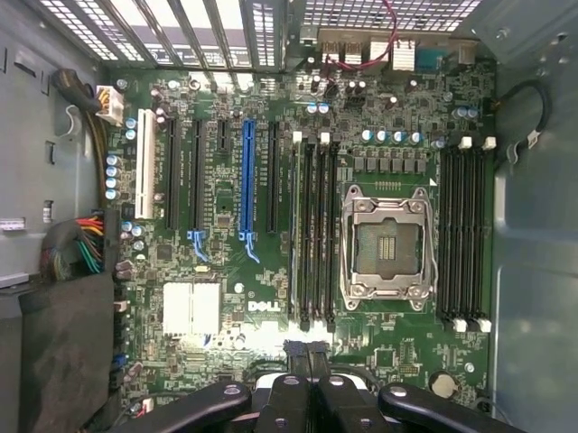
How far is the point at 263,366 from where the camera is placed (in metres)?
0.297

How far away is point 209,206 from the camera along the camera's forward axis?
29.7 centimetres

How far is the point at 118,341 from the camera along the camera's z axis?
28.7 cm

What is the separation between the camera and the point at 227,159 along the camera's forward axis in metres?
0.297

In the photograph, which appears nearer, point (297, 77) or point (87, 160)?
point (87, 160)

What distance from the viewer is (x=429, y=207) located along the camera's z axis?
30.1 centimetres

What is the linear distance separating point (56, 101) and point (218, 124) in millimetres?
112

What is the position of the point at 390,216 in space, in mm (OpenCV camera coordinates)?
(85, -3, 294)

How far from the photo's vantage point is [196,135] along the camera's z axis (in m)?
0.288

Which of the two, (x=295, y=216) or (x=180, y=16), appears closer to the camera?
(x=180, y=16)

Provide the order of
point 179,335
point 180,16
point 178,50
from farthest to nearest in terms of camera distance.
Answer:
point 179,335, point 178,50, point 180,16

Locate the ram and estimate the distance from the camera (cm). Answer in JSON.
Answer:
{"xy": [295, 234], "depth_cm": 29.7}

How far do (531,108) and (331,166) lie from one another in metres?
0.154

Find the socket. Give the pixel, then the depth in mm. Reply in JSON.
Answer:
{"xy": [384, 244], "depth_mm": 298}

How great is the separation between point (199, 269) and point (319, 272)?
0.328 ft

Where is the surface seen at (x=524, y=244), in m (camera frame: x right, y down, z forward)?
(0.181, 0.019, 0.269)

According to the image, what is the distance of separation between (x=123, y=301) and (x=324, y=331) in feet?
0.553

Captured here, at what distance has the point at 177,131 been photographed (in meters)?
0.290

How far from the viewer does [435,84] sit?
11.94 inches
